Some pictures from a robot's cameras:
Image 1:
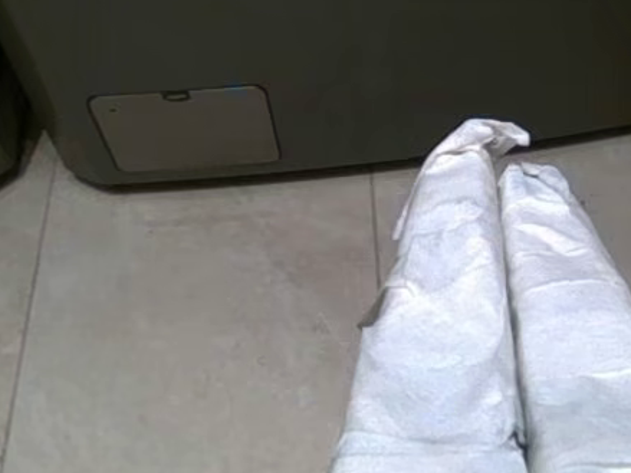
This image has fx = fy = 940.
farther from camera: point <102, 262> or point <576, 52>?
point <102, 262>
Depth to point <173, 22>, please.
71.7cm
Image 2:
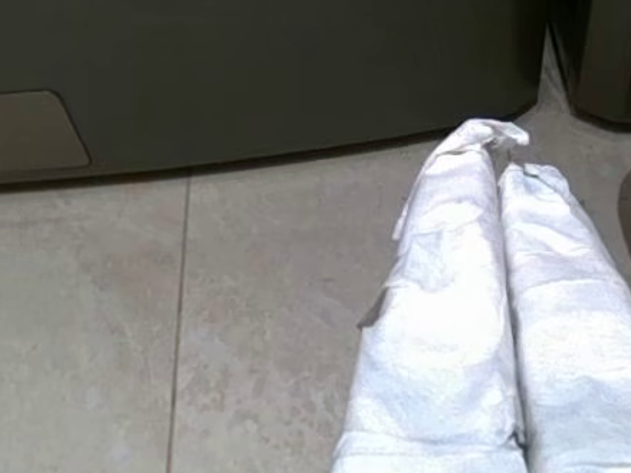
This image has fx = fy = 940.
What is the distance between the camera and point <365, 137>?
85.7cm
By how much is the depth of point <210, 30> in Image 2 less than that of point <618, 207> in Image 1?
11.5cm
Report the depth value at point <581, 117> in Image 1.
82.4cm
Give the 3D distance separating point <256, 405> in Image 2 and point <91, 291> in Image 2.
20.0cm
